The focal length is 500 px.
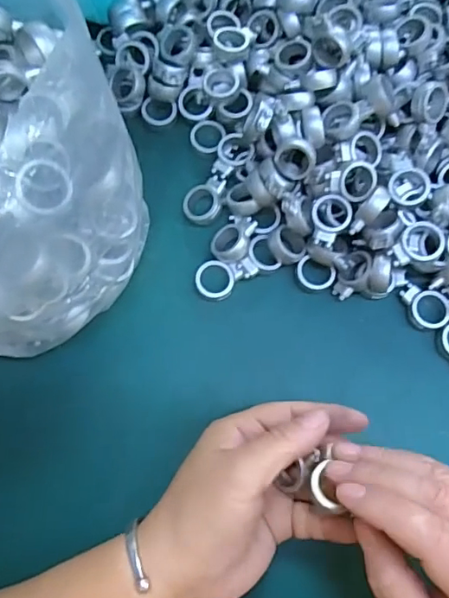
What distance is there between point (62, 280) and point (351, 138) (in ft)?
0.671

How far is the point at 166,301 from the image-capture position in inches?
13.23

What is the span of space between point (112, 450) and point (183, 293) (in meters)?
0.111

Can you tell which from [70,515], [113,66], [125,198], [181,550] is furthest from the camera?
[113,66]

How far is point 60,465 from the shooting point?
0.319m

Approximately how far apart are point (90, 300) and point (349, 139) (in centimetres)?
19.4

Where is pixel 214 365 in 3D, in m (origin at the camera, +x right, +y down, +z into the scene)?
(-0.006, 0.043, 0.329)

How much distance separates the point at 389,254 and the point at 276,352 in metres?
0.095

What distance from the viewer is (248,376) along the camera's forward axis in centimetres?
32.7

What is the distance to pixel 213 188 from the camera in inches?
13.40

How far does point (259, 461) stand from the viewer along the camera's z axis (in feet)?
0.785

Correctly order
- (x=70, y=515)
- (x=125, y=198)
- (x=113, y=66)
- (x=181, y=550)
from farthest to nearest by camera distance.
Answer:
(x=113, y=66), (x=70, y=515), (x=125, y=198), (x=181, y=550)

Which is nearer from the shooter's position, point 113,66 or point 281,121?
point 281,121

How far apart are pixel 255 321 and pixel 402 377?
0.102 meters

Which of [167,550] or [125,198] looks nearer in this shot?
[167,550]

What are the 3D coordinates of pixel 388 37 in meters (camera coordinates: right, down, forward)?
(0.110, -0.175, 0.335)

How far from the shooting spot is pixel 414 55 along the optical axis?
13.71 inches

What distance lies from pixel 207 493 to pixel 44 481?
0.137 meters

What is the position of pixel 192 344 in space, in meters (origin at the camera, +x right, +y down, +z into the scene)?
(-0.021, 0.030, 0.331)

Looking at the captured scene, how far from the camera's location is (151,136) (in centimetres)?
37.4

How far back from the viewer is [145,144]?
37.7cm

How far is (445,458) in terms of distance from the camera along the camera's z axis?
318 millimetres
